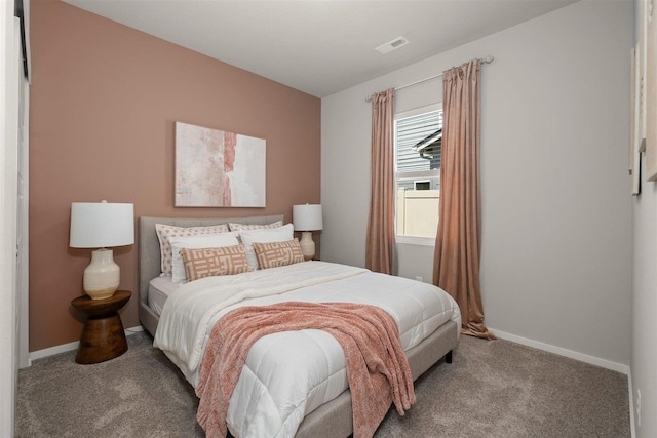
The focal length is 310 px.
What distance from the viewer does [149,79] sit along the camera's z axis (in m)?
3.00

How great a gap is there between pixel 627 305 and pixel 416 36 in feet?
9.36

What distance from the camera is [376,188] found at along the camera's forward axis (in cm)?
381

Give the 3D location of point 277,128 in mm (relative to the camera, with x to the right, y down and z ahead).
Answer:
(-666, -1185, 4070)

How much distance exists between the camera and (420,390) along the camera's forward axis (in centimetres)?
206

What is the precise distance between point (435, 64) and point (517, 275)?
2316 mm

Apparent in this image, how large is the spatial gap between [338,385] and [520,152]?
8.38ft

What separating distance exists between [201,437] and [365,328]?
1.03 m

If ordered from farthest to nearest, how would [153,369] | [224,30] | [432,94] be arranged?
1. [432,94]
2. [224,30]
3. [153,369]

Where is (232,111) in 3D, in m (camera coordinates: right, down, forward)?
(-1.12, -1.25, 3.61)

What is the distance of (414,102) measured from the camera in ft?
11.7

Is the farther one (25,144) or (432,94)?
(432,94)

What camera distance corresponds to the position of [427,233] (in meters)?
3.54

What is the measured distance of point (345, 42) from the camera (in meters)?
3.10

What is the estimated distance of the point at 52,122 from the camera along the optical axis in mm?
2516

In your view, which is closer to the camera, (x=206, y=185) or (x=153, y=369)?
(x=153, y=369)

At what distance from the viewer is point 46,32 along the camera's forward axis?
2461 millimetres

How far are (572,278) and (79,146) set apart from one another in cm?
427

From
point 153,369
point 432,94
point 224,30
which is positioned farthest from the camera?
point 432,94

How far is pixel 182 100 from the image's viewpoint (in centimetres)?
321

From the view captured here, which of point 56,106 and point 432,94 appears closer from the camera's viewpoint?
point 56,106

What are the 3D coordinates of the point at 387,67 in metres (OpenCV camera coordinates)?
(0.69, -1.78, 3.63)

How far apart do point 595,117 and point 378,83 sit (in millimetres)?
2263
